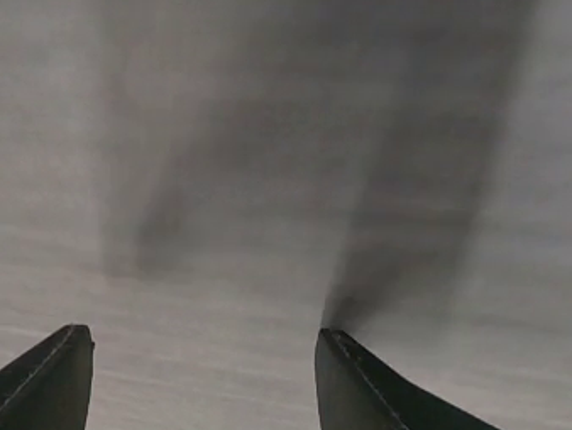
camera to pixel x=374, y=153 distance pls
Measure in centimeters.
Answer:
It's 12.2 centimeters away.
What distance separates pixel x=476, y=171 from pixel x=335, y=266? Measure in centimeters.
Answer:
My estimate is 3.4 centimeters.
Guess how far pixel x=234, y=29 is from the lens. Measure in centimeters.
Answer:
Looks like 11.5 centimeters.
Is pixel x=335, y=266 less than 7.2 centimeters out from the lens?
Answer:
nope
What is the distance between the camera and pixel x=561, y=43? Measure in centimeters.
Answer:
Maybe 10.6 centimeters.
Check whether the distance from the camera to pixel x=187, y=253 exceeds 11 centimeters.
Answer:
yep
